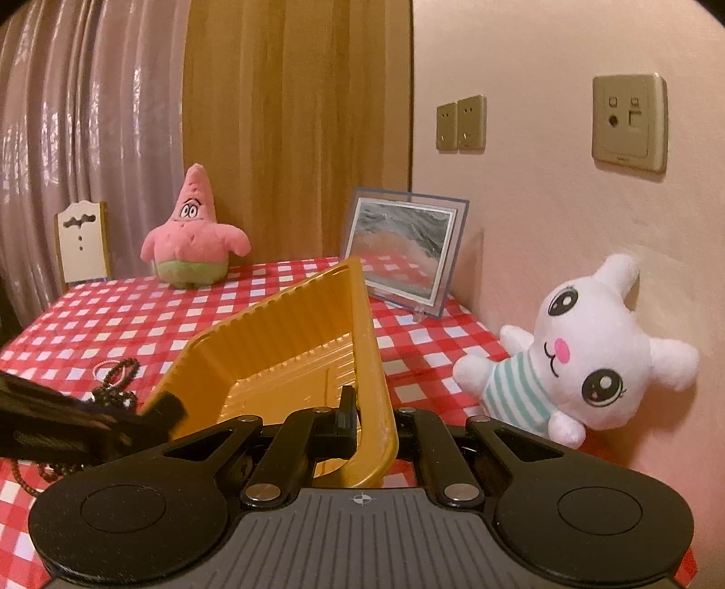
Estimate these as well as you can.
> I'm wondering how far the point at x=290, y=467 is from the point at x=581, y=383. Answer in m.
0.205
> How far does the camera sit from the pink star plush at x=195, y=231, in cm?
57.6
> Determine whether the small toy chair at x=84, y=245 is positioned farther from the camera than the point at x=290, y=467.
yes
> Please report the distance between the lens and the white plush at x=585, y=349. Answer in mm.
191
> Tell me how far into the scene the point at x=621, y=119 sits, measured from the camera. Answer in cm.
18.8
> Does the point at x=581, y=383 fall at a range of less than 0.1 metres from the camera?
no
